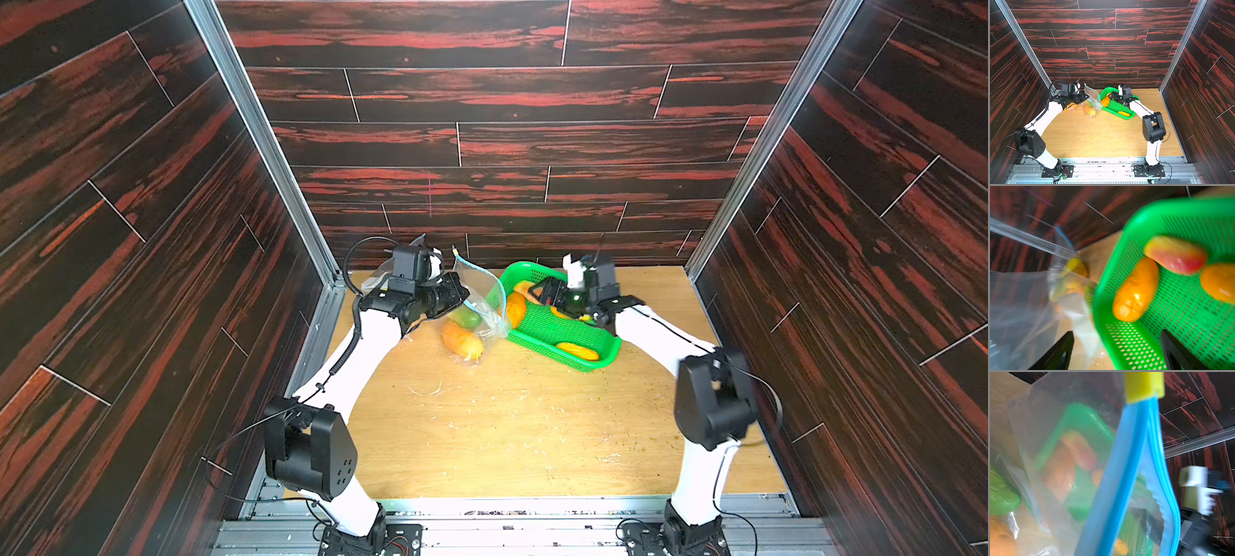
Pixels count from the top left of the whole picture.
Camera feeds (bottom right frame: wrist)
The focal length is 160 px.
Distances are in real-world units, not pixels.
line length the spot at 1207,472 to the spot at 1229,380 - 303 millimetres
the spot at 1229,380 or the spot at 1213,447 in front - the spot at 1229,380
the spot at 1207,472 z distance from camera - 275 millimetres
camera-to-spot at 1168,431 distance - 688 millimetres
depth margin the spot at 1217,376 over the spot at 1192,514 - 193 millimetres
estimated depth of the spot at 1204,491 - 270 millimetres
